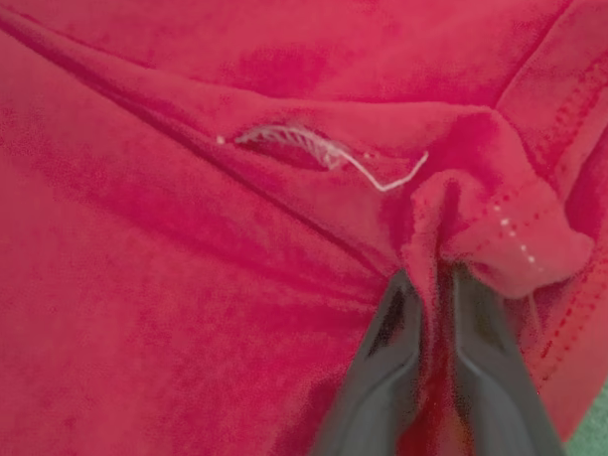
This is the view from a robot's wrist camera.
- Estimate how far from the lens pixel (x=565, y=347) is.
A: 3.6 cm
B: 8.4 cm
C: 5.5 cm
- B
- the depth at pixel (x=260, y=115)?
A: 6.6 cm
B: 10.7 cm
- B
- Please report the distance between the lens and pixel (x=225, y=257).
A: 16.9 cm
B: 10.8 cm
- B
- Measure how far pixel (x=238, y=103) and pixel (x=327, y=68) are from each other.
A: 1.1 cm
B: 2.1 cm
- B
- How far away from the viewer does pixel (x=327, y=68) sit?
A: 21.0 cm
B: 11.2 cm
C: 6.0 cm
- B
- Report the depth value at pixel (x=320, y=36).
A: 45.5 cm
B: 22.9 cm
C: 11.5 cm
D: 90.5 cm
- C
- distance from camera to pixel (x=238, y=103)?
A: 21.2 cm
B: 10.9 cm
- B
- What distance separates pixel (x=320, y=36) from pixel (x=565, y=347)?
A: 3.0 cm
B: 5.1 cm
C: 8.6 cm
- C
